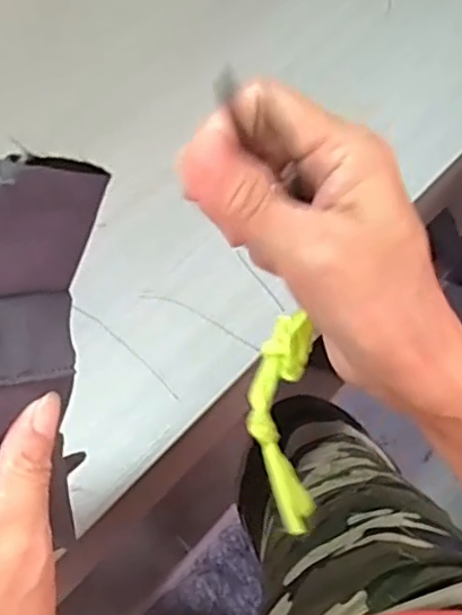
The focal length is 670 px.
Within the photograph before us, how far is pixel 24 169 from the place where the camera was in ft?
0.709

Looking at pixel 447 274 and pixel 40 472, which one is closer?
pixel 40 472

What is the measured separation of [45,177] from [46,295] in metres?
0.053

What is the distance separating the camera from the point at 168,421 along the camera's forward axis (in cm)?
40.0

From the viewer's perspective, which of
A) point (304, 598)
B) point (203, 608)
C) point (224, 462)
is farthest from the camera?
point (203, 608)

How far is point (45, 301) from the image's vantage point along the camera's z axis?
0.258 meters

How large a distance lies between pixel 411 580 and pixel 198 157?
1.150 feet

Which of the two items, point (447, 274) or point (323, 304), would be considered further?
point (447, 274)

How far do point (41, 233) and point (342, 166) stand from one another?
105mm

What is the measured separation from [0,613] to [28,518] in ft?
0.105

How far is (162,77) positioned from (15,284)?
0.438 meters

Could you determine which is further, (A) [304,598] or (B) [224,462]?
(B) [224,462]

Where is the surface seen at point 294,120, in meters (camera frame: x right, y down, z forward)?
(0.020, -0.061, 0.233)

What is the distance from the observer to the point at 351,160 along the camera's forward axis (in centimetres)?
22.8

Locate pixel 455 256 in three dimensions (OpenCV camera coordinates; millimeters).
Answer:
(347, -75, 1077)

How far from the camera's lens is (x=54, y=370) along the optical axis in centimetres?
25.8

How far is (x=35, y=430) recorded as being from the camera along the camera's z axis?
9.68 inches

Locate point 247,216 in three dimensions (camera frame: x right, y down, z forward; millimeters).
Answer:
(5, -29, 220)

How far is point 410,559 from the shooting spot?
450mm

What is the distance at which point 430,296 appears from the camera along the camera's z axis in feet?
0.762

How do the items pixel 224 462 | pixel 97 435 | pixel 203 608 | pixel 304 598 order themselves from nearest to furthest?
pixel 97 435
pixel 304 598
pixel 224 462
pixel 203 608

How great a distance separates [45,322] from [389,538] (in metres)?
0.323

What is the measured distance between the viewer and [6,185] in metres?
0.216
